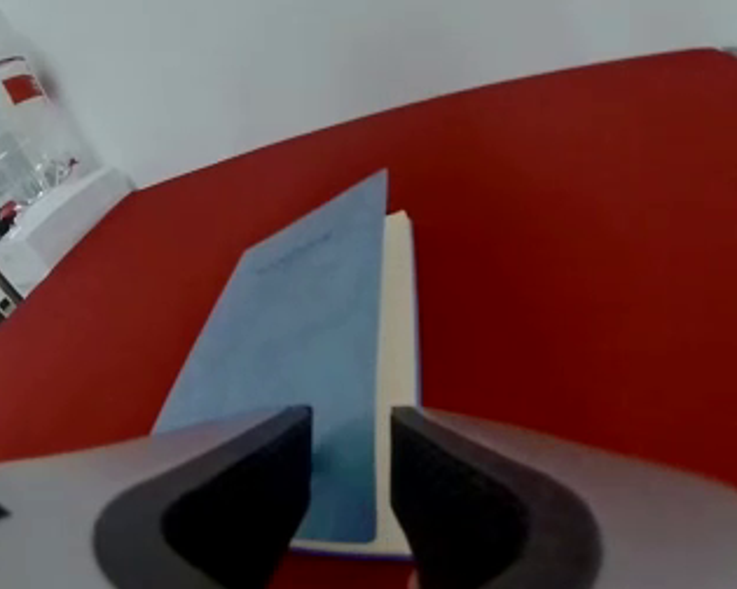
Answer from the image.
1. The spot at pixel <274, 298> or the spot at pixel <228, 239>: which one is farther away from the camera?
The spot at pixel <228, 239> is farther.
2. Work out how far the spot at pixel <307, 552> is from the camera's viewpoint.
About 5.2 inches.
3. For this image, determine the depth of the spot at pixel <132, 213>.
Close to 23.1 inches.
